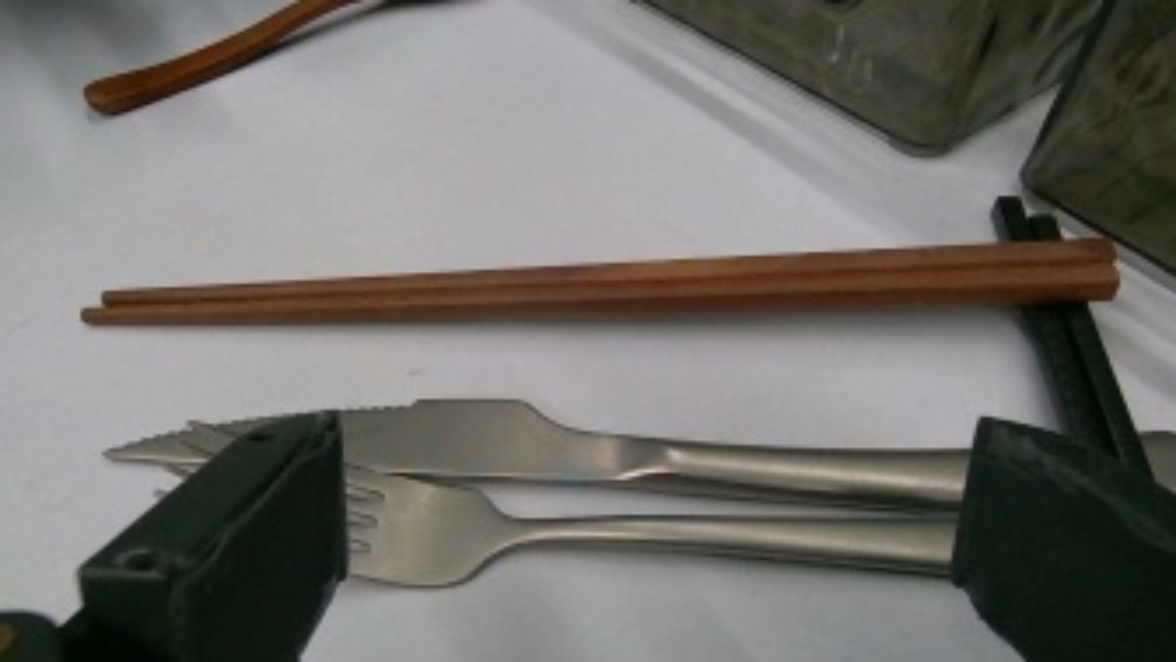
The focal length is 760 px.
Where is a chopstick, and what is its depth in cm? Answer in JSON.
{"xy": [985, 274], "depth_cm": 16.8}
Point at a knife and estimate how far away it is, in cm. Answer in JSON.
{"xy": [474, 436], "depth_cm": 16.7}
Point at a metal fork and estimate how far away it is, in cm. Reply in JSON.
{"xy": [428, 527], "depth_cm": 15.4}
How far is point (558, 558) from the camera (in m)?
0.15
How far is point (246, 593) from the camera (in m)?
0.07
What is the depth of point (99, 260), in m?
0.22
